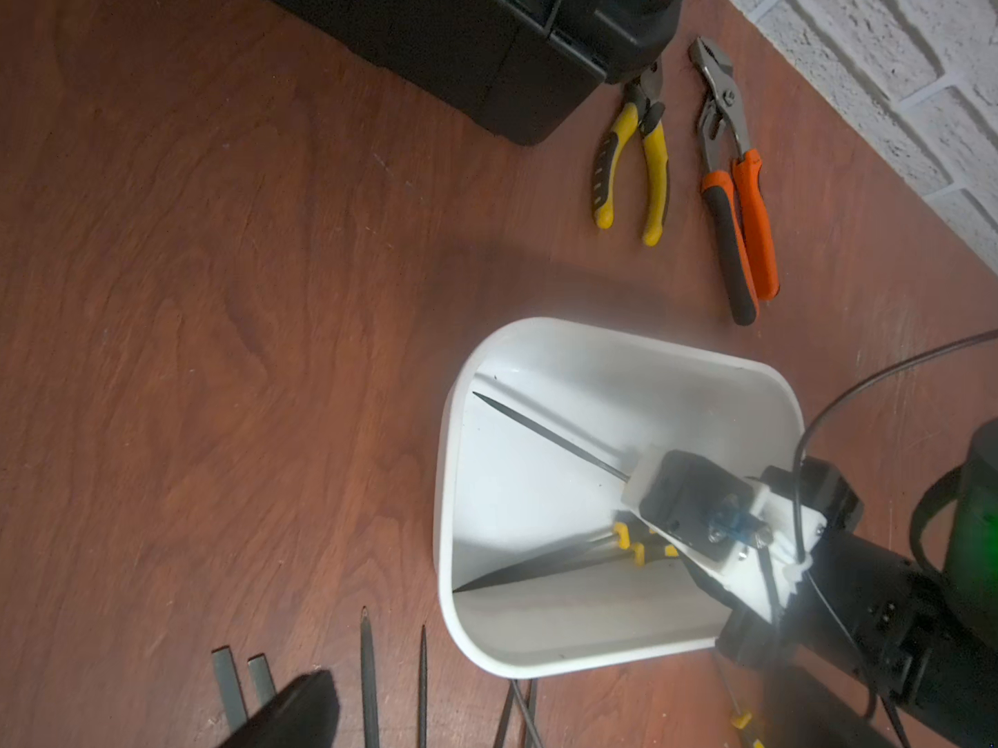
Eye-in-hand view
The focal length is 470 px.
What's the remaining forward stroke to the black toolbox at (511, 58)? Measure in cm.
About 20.2 centimeters, forward only.
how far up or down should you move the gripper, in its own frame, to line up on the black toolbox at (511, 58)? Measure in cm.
It's 13.2 centimeters up in the gripper's frame.
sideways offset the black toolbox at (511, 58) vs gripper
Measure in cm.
Around 2.0 centimeters to the left.
